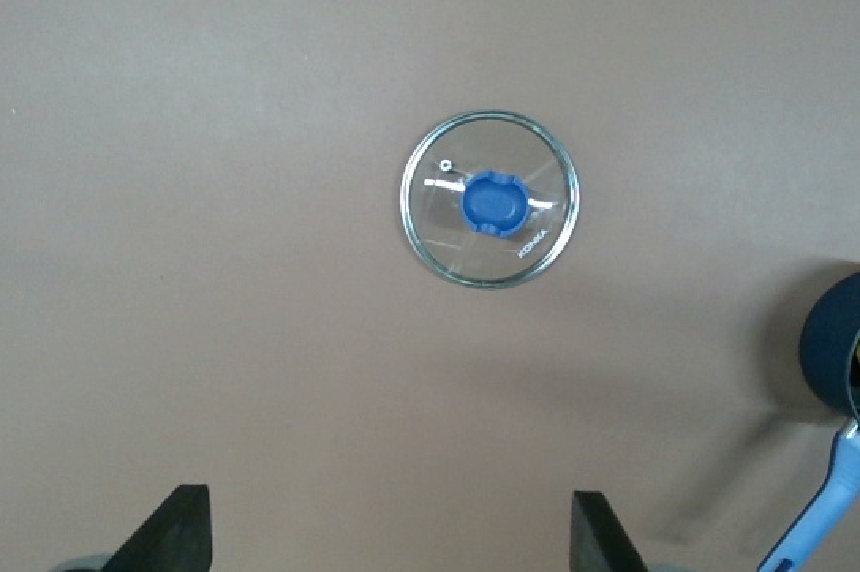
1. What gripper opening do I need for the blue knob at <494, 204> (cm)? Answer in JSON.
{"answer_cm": 6.1}
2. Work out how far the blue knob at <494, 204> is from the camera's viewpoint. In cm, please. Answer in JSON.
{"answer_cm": 54.7}
